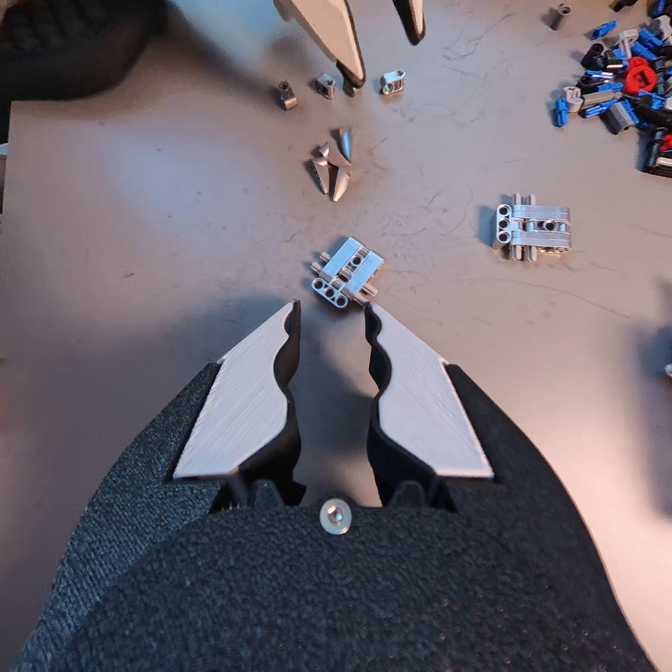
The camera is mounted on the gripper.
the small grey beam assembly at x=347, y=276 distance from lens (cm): 16.0
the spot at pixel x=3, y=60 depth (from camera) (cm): 19.2
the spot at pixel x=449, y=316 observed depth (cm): 15.5
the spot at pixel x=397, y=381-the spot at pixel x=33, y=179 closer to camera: spot at pixel x=397, y=381
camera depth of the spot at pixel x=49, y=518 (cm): 15.1
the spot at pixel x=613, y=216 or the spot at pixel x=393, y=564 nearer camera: spot at pixel x=393, y=564
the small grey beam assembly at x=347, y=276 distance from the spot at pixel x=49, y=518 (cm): 20.8
